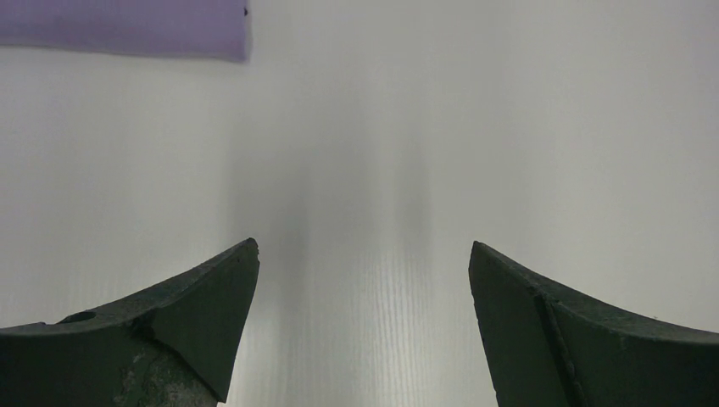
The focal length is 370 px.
The lateral offset of the lavender t-shirt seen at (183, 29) from the gripper fingertips is 13.7 cm left.
The approach depth from the fingertips to the lavender t-shirt is about 19.6 cm.
